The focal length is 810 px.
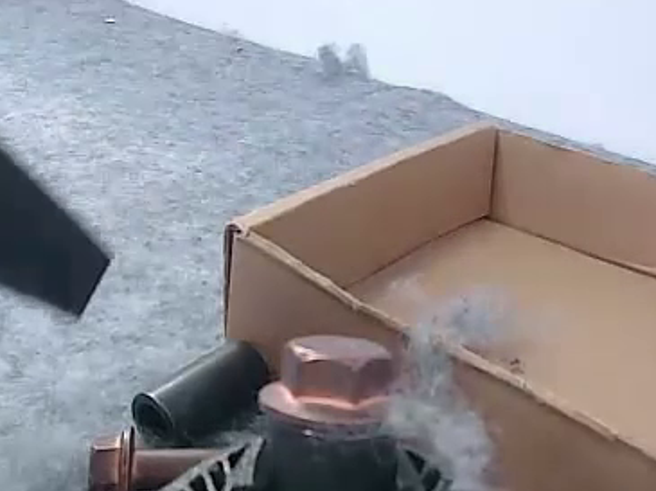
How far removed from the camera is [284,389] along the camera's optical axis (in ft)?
0.379

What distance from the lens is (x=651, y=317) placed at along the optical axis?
274 mm

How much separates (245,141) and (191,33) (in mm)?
189

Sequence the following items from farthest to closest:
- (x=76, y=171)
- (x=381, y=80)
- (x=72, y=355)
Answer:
(x=381, y=80), (x=76, y=171), (x=72, y=355)

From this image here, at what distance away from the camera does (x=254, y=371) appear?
22.3 centimetres

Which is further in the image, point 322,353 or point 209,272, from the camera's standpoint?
point 209,272

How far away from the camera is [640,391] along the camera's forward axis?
23.8 cm

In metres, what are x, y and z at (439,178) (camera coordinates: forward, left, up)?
(0.300, -0.041, 0.025)

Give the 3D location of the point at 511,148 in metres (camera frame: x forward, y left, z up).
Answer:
(0.317, -0.072, 0.038)

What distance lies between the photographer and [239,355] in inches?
8.79

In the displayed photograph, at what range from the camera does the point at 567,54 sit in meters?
0.433

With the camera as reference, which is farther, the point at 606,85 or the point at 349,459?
the point at 606,85

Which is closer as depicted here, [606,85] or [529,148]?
[529,148]

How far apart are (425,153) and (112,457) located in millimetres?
155

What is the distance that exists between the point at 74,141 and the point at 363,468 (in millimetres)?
309

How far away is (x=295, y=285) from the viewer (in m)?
0.205

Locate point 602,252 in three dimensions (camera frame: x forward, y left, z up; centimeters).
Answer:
(30.7, -10.6, -0.3)

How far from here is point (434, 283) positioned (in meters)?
0.284

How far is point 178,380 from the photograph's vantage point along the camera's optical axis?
21.2 cm

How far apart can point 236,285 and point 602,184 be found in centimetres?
15.2

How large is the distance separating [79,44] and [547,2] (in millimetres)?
277

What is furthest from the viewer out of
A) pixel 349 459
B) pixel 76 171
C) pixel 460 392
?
pixel 76 171

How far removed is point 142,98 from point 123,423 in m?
0.254
